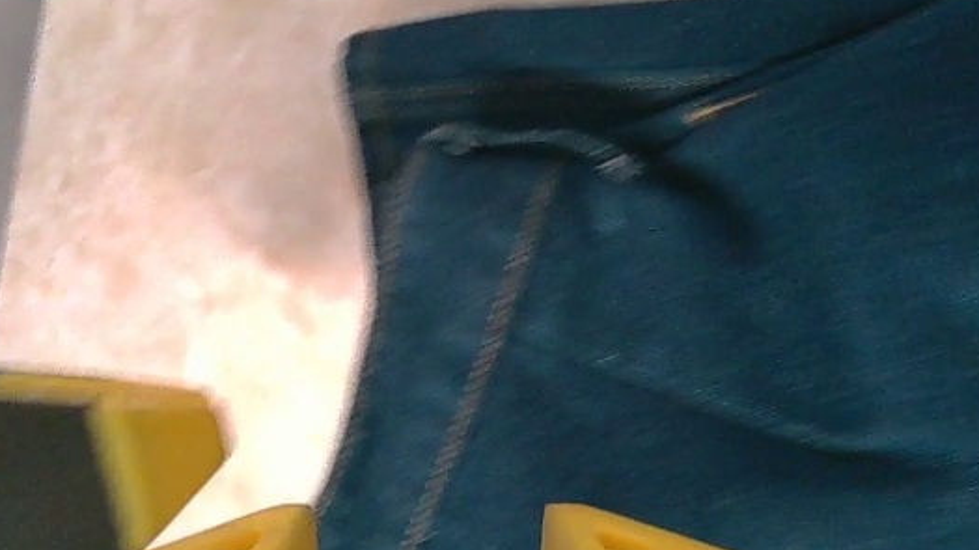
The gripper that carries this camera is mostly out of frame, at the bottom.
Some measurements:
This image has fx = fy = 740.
Could you estimate how far the denim located at (700, 237) is from the fingertips of the gripper, in mm? Leave out the unit.
120
